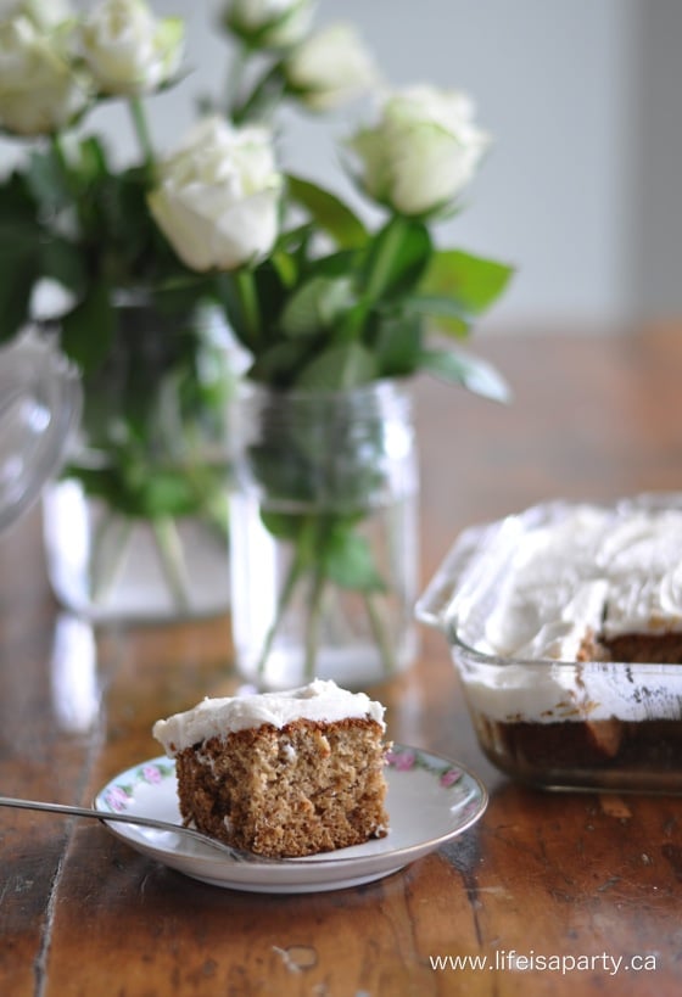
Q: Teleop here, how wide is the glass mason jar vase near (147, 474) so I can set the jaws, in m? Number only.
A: 0.087
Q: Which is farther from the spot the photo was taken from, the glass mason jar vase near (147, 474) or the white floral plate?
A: glass mason jar vase
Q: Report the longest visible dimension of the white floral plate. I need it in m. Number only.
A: 0.146
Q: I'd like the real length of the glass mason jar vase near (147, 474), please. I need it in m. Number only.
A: 0.172
